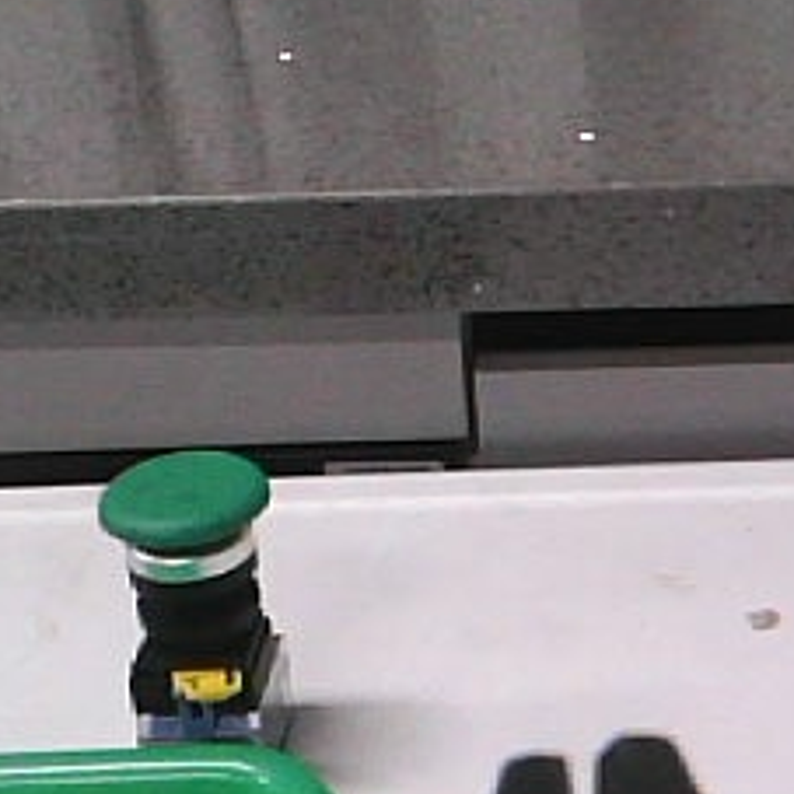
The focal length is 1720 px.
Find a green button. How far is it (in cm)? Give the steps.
Location: (176, 501)
Opposite edges: (99, 501), (267, 501)
Size in pixels = 267 - 99 = 168 px
True size: about 3.8 cm
Distance from the camera = focal length * true size / size in pixels = 1720 * 3.8 / 168 = 38.9 cm
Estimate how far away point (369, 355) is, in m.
0.548
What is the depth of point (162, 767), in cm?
38.4
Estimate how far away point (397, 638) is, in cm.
47.8
